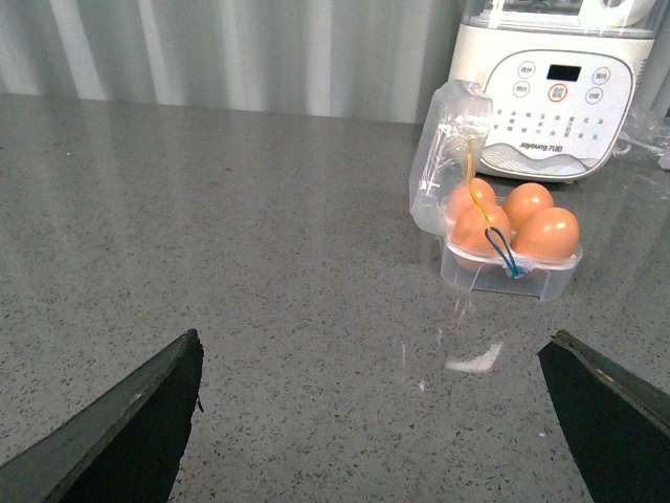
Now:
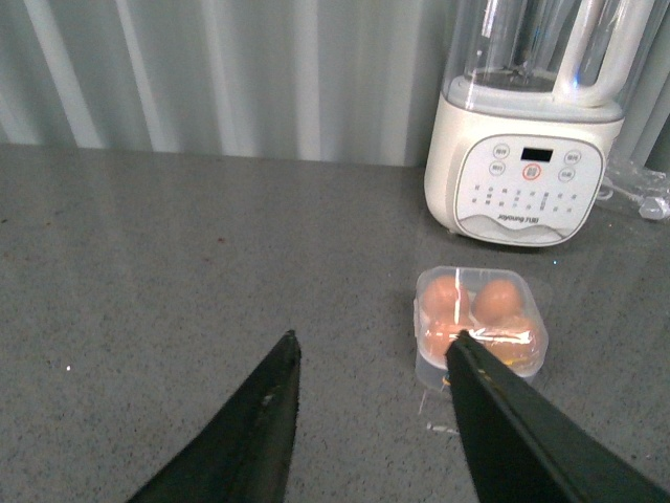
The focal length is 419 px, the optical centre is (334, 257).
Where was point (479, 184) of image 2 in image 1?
[502, 108]
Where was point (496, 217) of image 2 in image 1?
[518, 145]
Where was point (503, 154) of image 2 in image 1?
[528, 73]
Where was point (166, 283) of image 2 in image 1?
[171, 199]
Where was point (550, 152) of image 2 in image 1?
[577, 70]
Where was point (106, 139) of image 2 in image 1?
[109, 92]
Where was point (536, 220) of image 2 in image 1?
[560, 149]
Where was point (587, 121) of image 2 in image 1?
[617, 36]
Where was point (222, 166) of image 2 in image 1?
[229, 116]
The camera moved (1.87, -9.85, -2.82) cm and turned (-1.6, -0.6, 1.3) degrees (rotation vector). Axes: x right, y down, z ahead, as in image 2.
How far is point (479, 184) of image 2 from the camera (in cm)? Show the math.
In image 1: (502, 108)
Lens distortion: small
With the camera's turn undone = (502, 108) rotated by (1.6, 0.6, -1.3) degrees = (505, 90)
Disparity in y = 90 − 184 = -94 px
Pixels from centre = 90 − 257 = -167 px
Depth = (focal length × move down − pixels from centre × move ahead) / disparity = (419 × (-9.85) − (-167) × (-2.82)) / (-94) = (-4127.15 − 470.94) / (-94) = -4598.09 / (-94) = 48.9 cm
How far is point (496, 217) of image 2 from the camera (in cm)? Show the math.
In image 1: (518, 145)
Lens distortion: small
With the camera's turn undone = (518, 145) rotated by (1.6, 0.6, -1.3) degrees = (522, 128)
Disparity in y = 128 − 217 = -89 px
Pixels from centre = 128 − 257 = -129 px
Depth = (focal length × move down − pixels from centre × move ahead) / disparity = (419 × (-9.85) − (-129) × (-2.82)) / (-89) = (-4127.15 − 363.78) / (-89) = -4490.93 / (-89) = 50.5 cm
